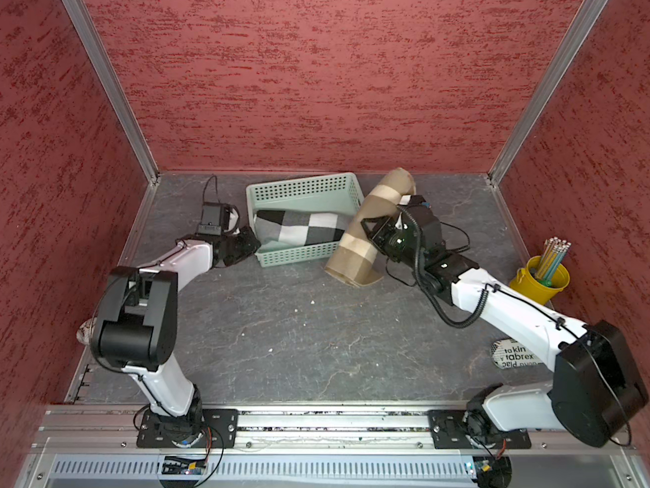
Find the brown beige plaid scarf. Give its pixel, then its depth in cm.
(354, 261), 78.3 cm
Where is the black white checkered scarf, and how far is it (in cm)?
(275, 229), 101.0 cm
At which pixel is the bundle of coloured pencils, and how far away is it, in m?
(556, 248), 0.844 m
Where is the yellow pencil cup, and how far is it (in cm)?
(524, 281), 89.1 cm
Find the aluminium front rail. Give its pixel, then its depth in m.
(333, 450), 0.740 m
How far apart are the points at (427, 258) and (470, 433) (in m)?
0.391
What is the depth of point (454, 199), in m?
1.172
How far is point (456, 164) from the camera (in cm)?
124.4
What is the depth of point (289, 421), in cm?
78.0
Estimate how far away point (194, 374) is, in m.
0.822
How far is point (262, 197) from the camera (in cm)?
112.9
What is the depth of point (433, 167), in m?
1.250
